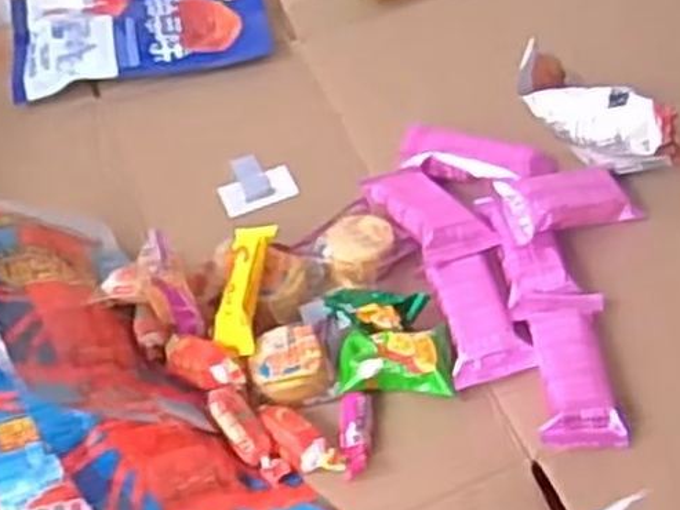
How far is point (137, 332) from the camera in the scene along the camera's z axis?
57.4 cm

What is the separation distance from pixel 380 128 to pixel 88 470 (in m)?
0.31

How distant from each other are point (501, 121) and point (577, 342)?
205 millimetres

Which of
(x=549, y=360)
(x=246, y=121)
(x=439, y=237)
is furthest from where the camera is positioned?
(x=246, y=121)

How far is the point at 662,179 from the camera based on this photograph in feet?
1.99

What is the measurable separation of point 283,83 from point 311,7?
0.08m

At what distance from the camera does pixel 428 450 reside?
514mm

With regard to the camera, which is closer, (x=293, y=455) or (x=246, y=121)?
(x=293, y=455)

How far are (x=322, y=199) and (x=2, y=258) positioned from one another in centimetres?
18.5

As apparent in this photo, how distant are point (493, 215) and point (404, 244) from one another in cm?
5.5

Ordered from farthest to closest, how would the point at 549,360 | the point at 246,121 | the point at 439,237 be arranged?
the point at 246,121 → the point at 439,237 → the point at 549,360

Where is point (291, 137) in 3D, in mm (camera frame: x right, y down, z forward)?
(-27, -76, 702)

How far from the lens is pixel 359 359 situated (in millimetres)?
537

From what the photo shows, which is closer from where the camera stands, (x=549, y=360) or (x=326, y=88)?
(x=549, y=360)

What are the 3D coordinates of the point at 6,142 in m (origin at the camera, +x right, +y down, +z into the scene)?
(-0.213, -0.070, 0.736)

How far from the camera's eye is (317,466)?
0.51 m

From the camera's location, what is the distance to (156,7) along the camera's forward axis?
2.614 feet

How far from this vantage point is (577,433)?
0.48 meters

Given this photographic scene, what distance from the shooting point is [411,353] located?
52.7cm

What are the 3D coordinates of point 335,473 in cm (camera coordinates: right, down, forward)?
(-0.1, 11.1, 50.8)

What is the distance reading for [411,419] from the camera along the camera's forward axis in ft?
1.73

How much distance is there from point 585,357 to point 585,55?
287mm
